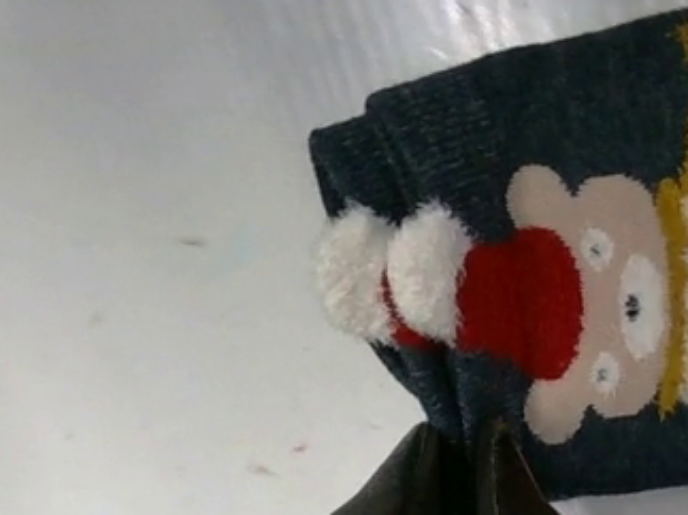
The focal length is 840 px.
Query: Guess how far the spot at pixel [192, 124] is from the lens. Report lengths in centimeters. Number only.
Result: 20.0
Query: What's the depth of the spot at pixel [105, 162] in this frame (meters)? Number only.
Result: 0.214
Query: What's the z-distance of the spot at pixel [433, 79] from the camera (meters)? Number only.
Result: 0.139
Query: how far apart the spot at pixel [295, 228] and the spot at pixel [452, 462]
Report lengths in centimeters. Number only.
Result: 7.2
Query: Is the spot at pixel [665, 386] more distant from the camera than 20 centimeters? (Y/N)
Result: N.
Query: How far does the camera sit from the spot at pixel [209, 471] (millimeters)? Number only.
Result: 220
